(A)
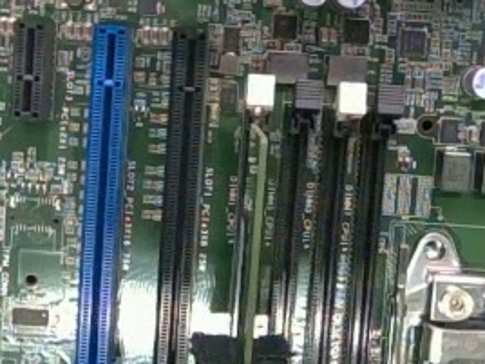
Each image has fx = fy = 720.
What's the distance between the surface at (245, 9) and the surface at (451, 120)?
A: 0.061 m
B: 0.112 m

A: 0.061 m

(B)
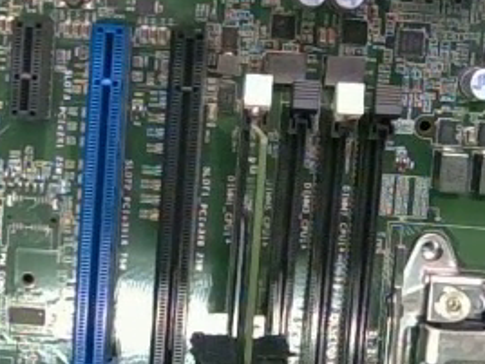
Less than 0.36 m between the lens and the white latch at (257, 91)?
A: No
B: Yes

B: Yes

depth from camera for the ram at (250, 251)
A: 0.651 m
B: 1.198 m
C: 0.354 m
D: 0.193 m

D: 0.193 m

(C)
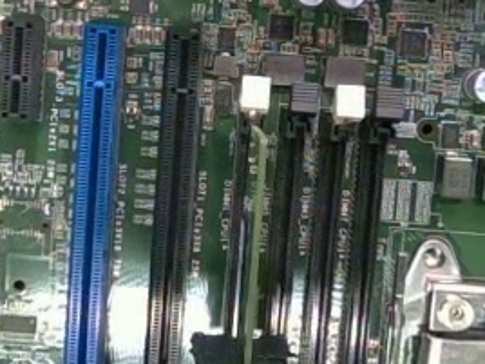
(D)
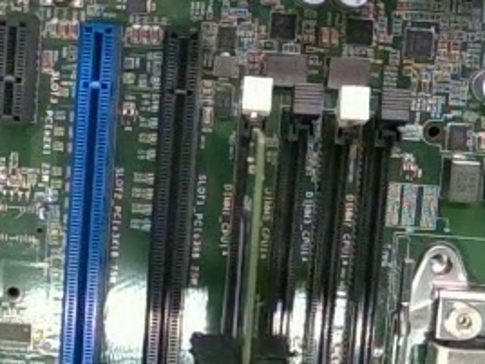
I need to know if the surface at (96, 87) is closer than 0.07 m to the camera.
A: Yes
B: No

B: No

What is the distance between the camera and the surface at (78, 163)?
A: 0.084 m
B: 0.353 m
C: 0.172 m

C: 0.172 m

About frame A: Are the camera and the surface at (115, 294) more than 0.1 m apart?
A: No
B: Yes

B: Yes

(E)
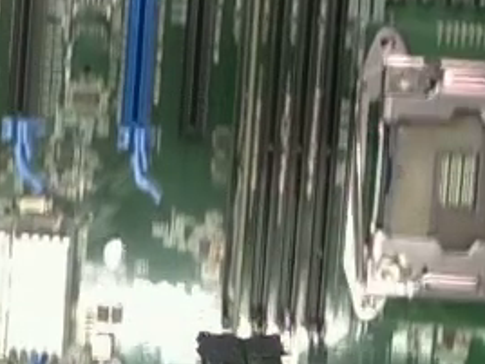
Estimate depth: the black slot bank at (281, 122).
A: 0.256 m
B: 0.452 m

A: 0.256 m

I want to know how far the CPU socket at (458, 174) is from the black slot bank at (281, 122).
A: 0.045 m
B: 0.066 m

B: 0.066 m

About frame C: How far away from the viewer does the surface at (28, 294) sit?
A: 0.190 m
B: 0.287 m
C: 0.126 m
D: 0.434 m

A: 0.190 m

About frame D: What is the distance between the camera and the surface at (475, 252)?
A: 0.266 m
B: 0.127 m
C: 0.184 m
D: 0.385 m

C: 0.184 m

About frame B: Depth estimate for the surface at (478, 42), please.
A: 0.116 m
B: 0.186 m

B: 0.186 m

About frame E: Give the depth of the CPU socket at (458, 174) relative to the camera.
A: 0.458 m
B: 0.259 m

B: 0.259 m

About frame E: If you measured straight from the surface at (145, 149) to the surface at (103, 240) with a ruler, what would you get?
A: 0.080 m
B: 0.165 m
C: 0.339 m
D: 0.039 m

D: 0.039 m

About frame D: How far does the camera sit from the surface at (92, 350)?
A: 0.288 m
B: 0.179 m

B: 0.179 m

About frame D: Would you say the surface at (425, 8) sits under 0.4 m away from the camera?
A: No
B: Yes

B: Yes

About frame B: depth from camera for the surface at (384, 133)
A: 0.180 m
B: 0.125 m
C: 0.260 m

A: 0.180 m

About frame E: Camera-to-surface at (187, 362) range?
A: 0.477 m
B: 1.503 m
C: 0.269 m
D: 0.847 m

C: 0.269 m

